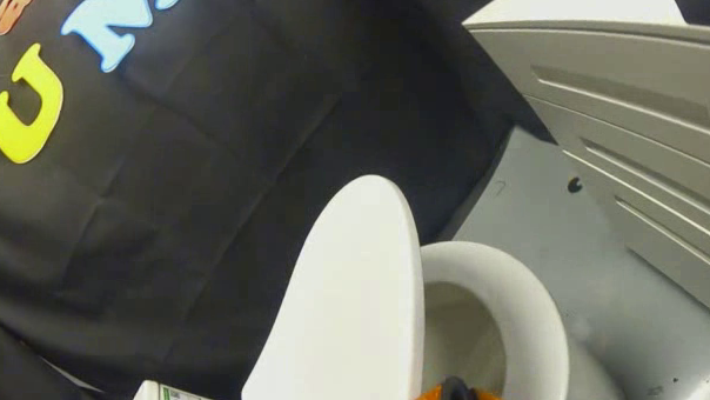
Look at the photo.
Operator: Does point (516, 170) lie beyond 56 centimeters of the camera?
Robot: yes
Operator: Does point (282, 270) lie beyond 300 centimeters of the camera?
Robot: no
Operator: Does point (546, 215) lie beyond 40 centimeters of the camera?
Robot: yes
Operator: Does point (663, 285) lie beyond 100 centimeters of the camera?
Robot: no
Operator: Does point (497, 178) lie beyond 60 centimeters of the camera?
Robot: yes
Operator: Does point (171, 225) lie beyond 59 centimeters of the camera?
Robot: yes
